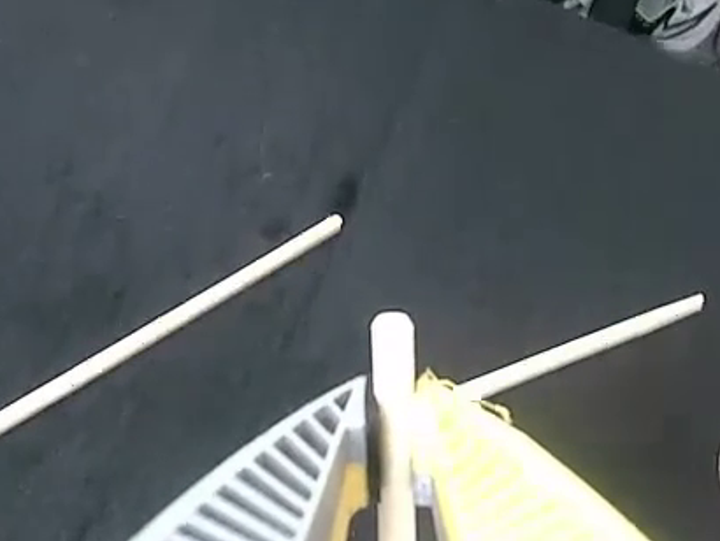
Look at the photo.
Prompt: Between the surface at x=645, y=457 and the surface at x=719, y=322, what's the distance, in inches? A rough figure will do.
Response: 3

Prompt: Between the surface at x=594, y=255 and the surface at x=183, y=350, what's the distance, in inches? A rough figure will do.
Response: 8

Prompt: Between the surface at x=622, y=18 and the surface at x=36, y=427, what's the distance, in inches? A rough figure will do.
Response: 24

